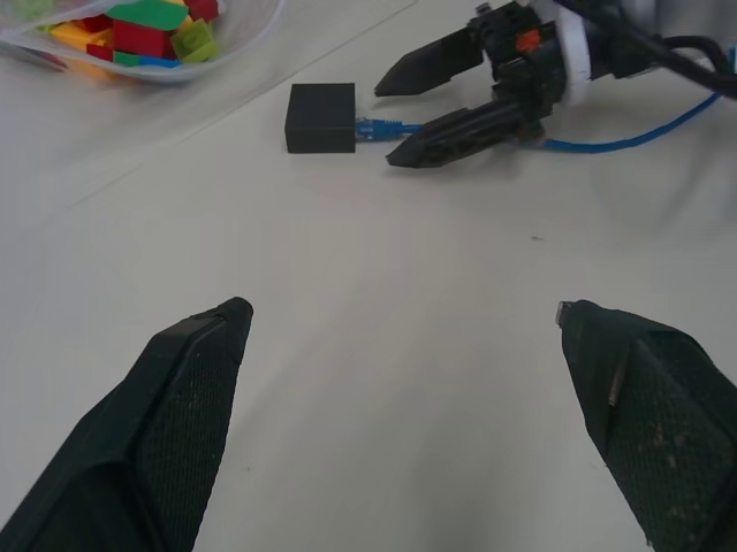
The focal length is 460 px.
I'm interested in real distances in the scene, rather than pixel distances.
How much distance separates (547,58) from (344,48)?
0.658 ft

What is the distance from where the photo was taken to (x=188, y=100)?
1.087 ft

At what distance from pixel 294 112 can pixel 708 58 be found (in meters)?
0.23

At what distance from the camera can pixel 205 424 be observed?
3.00 inches

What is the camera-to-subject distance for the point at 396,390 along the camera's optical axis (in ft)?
0.62

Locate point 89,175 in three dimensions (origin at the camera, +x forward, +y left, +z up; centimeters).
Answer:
(28.5, 17.8, 6.6)

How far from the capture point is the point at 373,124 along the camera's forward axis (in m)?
0.29

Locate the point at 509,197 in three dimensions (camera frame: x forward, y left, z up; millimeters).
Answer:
(269, -84, 48)

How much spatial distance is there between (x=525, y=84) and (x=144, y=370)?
23.5 cm

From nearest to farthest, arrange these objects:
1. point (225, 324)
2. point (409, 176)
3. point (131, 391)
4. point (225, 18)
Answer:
point (131, 391) < point (225, 324) < point (409, 176) < point (225, 18)

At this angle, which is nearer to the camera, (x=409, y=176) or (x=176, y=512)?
(x=176, y=512)

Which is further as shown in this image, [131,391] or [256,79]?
[256,79]

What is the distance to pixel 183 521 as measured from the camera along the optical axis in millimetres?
67

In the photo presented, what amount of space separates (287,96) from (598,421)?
0.32 metres

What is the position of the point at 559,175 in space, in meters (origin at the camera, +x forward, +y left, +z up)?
(0.281, -0.119, 0.064)

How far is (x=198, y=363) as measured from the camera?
7.4cm

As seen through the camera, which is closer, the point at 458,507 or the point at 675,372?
the point at 675,372

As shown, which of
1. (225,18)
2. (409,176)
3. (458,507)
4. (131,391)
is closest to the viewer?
(131,391)

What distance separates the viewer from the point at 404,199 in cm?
26.8

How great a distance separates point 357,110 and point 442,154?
0.09m

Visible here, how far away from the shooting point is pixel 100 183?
28.1cm

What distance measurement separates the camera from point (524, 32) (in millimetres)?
237
